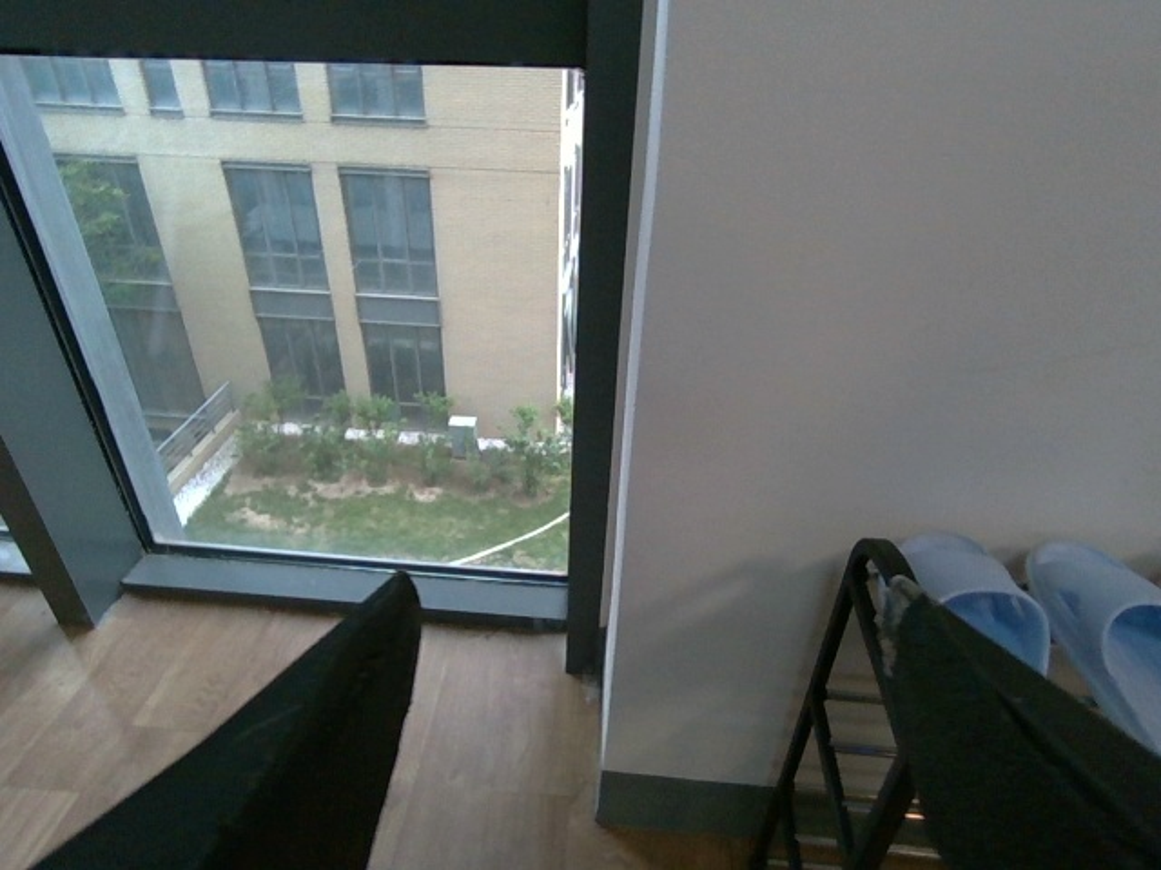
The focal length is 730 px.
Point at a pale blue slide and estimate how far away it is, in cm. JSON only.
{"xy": [956, 571], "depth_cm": 53.9}
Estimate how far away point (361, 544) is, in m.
1.250
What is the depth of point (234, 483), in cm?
119.6
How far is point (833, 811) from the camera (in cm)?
58.4
